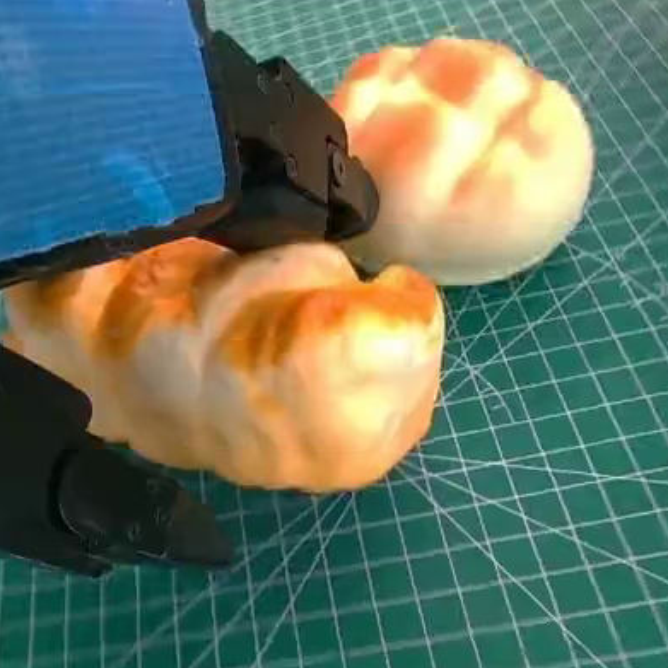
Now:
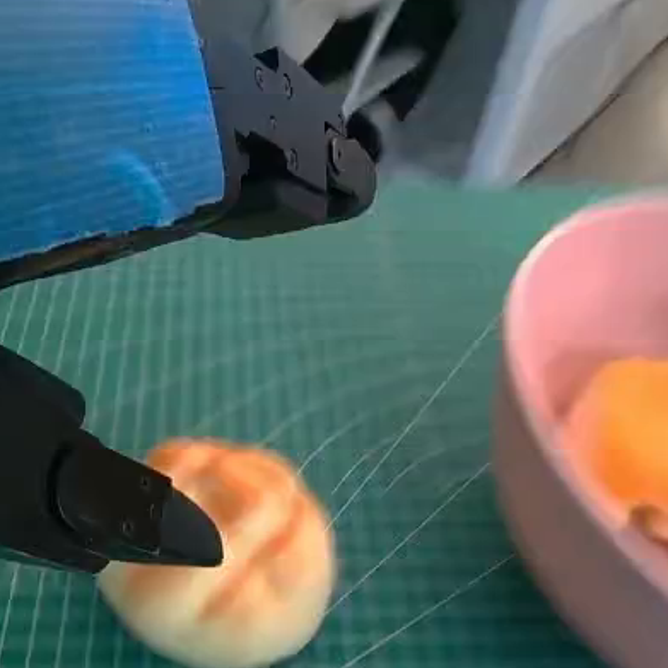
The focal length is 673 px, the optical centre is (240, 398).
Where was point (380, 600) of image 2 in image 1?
[653, 176]
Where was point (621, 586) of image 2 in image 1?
out of view
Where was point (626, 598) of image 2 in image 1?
out of view
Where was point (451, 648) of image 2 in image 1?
out of view
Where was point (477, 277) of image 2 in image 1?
out of view
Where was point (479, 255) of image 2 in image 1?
out of view
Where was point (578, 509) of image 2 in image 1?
out of view
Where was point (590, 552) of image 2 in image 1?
out of view
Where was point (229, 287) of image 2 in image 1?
out of view
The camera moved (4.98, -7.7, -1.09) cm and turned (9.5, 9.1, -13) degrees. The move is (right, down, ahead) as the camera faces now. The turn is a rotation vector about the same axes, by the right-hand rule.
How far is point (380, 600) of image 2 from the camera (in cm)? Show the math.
Match in image 1: (653, 176)
Lens distortion: small
With the camera's turn undone = (653, 176) rotated by (-9.5, -9.1, 13) degrees = (532, 382)
Disparity in y = 382 - 600 = -218 px
Pixels from centre = 382 - 398 = -16 px
Depth = (focal length * move down - pixels from centre * move ahead) / disparity = (673 * (-7.7) - (-16) * (-1.09)) / (-218) = (-5182.1 - 17.44) / (-218) = -5199.54 / (-218) = 23.9 cm
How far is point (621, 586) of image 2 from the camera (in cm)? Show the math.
Match in image 1: out of view, so can't triangulate
Depth by eye ≈ 14.3 cm
